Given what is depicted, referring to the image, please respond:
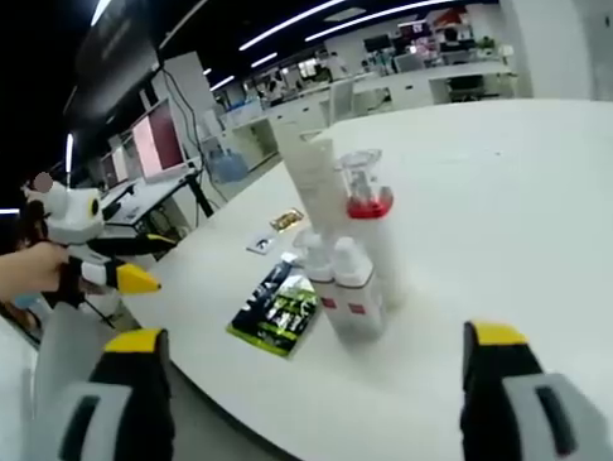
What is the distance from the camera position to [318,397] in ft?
0.702

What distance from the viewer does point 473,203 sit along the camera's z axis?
1.154ft

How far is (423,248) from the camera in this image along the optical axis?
32.6cm

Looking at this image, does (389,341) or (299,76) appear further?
(299,76)

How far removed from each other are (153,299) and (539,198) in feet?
2.341

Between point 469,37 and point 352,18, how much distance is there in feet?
8.024

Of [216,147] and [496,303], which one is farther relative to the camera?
[216,147]

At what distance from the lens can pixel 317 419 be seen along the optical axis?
0.634ft

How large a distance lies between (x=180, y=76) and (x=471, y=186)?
195.32 inches

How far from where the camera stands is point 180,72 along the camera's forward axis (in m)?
3.733

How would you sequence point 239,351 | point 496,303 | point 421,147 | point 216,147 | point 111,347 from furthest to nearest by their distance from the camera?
point 216,147, point 421,147, point 239,351, point 496,303, point 111,347

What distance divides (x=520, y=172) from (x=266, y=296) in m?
0.484

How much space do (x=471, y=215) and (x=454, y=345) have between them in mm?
213

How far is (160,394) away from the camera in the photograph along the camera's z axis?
66 mm

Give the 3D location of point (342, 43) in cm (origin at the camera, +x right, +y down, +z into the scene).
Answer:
(71.7, -382.4, 442.0)

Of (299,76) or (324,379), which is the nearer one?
(324,379)

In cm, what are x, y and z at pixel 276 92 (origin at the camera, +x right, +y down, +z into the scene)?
(-62.3, -277.3, 482.7)

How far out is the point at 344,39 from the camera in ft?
14.325

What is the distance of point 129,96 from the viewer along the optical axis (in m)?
0.568

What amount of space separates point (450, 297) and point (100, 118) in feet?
3.714

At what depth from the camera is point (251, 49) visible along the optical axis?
454.8 cm

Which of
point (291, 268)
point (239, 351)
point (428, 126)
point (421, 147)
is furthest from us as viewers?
point (428, 126)

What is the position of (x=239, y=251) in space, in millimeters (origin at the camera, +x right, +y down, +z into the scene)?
(-130, 42, 498)
